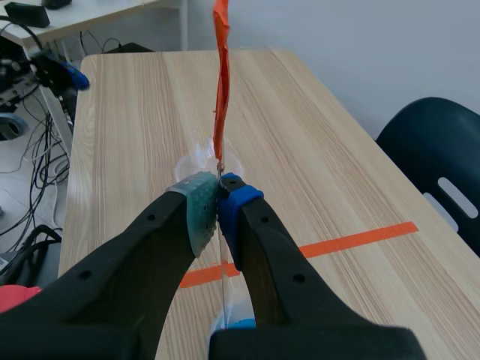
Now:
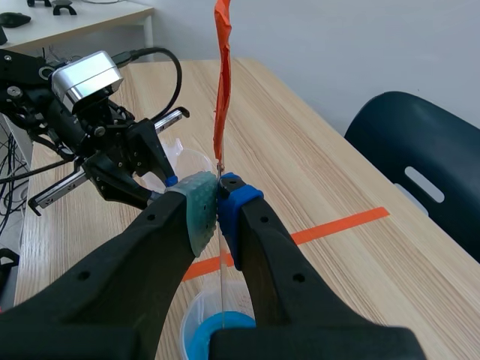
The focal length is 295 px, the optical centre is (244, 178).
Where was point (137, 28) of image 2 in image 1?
[173, 11]
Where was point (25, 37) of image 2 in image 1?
[65, 20]
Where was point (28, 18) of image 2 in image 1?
[69, 0]
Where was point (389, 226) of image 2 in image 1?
[417, 243]
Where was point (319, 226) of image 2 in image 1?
[345, 237]
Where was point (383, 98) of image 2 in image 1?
[423, 104]
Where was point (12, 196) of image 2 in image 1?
[47, 171]
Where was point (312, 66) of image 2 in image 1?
[348, 60]
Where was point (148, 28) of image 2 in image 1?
[184, 12]
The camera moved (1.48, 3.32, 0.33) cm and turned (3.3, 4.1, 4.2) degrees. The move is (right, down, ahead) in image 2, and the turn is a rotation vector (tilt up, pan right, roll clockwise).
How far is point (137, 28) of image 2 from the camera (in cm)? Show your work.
In image 1: (173, 11)
Lens distortion: small
Corrected for the turn = (173, 11) rotated by (-3.3, -4.1, -4.2) degrees = (141, 36)
Shift in y = 36 - 28 = 8 px, too small to triangulate
Estimated depth: about 128.1 cm
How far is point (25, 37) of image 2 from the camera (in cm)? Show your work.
In image 1: (65, 20)
Lens distortion: too large to triangulate
Estimated depth: about 87.4 cm
